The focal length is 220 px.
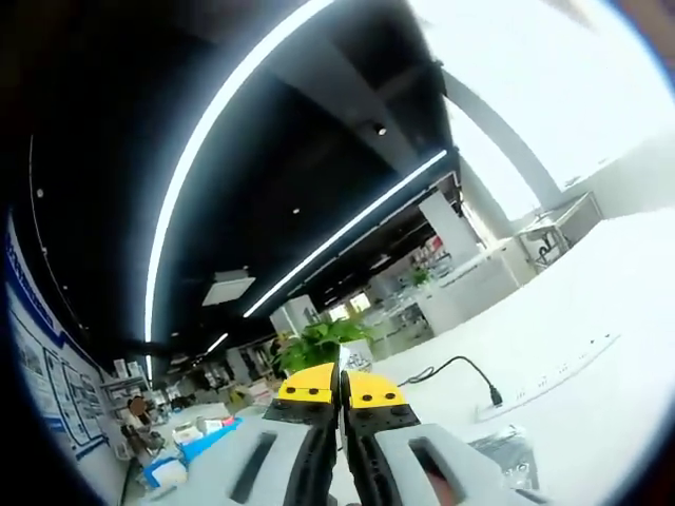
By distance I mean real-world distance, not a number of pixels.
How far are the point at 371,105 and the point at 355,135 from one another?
43.7 cm

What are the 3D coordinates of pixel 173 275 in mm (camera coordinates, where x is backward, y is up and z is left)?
(-2714, -246, 2812)

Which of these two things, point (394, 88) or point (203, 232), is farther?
point (203, 232)

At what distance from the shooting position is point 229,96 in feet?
3.481

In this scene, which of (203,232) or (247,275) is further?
(247,275)

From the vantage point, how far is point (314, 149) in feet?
7.663

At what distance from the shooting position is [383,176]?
3435 millimetres

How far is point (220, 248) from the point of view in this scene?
9.613ft

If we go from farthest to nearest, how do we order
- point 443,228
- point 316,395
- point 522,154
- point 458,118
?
point 443,228 > point 458,118 > point 522,154 > point 316,395

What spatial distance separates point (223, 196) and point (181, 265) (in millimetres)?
1421

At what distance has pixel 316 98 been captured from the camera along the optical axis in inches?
68.35

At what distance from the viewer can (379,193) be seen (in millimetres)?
3815

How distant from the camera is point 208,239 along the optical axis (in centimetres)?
262.3

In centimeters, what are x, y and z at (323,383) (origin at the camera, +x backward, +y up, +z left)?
(-8.4, -5.2, 1.2)

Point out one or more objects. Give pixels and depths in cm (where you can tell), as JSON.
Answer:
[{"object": "power strip", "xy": [559, 369]}, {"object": "plant", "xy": [316, 343], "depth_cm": 66.8}]

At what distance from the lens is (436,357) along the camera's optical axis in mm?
645

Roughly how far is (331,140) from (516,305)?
245.8 cm

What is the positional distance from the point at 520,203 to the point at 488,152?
800 mm
